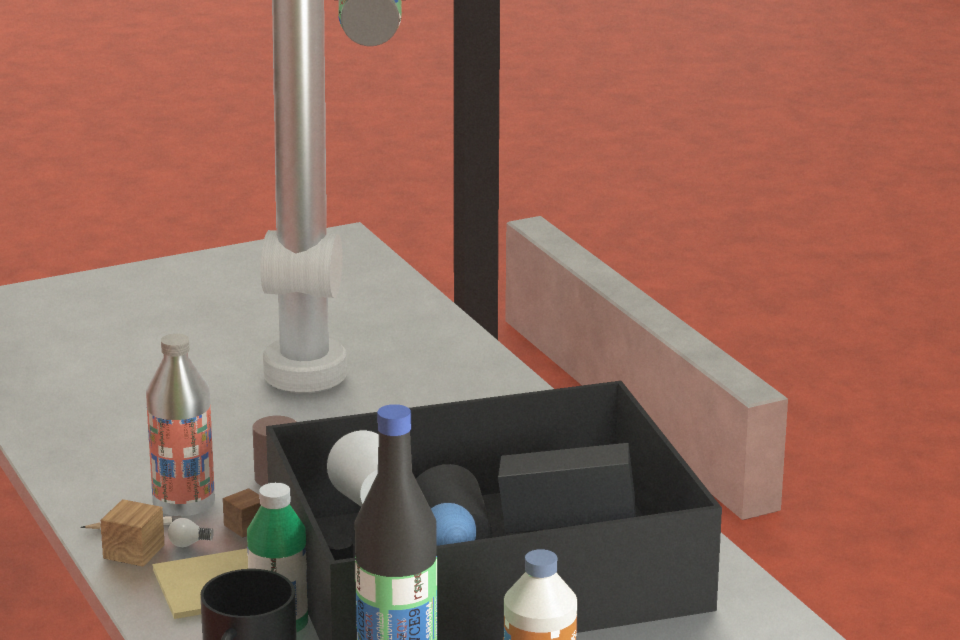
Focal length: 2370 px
What's the range from the camera to the box seen at (566, 487) in feet? 7.9
Please identify which of the spot at (778, 57) and the cube seen at (132, 532) is nearest the camera. cube seen at (132, 532)
Say how far the spot at (288, 42) is from the cube seen at (132, 532). Answer in feet. 2.0
For the spot at (319, 400) and the spot at (363, 432), how much farther from the camera is the first in feet? 1.3
The bottle seen at (180, 432) closer than 14 feet to the lens? Yes or no? Yes.
Camera-to-bulb seen at (187, 532) range in feet? 8.2
Range to the spot at (784, 622) in feet? 7.8
